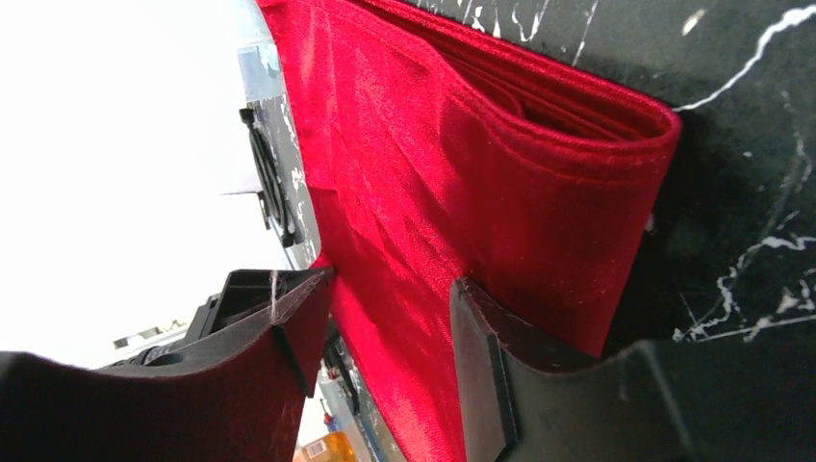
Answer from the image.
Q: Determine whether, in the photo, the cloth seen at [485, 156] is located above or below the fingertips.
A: Above.
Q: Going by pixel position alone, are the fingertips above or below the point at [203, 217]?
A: Below.
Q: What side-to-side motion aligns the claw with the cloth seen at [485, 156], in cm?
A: Right: 2.8 cm.
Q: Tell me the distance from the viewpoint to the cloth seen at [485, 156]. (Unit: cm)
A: 10.7 cm.
